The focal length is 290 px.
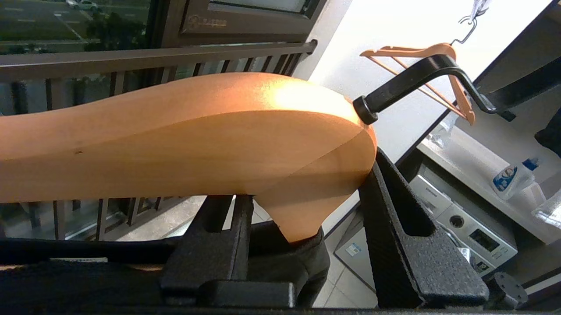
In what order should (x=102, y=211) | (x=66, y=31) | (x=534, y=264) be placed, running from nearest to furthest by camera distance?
(x=66, y=31) → (x=102, y=211) → (x=534, y=264)

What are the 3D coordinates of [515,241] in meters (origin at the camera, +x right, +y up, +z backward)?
(1.052, -0.377, -1.277)

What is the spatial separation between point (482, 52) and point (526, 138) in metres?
0.896

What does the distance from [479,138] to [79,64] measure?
1937 millimetres

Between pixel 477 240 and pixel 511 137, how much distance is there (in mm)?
728

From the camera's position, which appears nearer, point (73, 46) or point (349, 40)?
point (73, 46)

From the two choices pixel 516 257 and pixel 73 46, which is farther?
pixel 516 257

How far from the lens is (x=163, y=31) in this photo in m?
0.696

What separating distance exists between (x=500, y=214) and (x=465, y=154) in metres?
0.337

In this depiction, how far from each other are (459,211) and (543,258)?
380 millimetres

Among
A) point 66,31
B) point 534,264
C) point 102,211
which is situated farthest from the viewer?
point 534,264

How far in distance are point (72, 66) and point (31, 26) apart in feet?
0.294

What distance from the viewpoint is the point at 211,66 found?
2.829 feet

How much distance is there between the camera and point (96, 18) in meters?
0.589

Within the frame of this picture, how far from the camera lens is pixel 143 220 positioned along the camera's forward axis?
1201 millimetres

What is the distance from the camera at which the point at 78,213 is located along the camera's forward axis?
87.8cm

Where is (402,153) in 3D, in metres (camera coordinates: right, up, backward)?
(0.551, 0.023, -1.309)

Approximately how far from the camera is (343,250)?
5.767 ft

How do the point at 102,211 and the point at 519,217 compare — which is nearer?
the point at 102,211

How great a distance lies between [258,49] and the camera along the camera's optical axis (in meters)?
0.987

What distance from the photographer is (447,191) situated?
1.349m

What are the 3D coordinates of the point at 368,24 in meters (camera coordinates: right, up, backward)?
(0.347, 0.535, -1.146)

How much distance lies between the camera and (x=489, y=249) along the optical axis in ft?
4.188
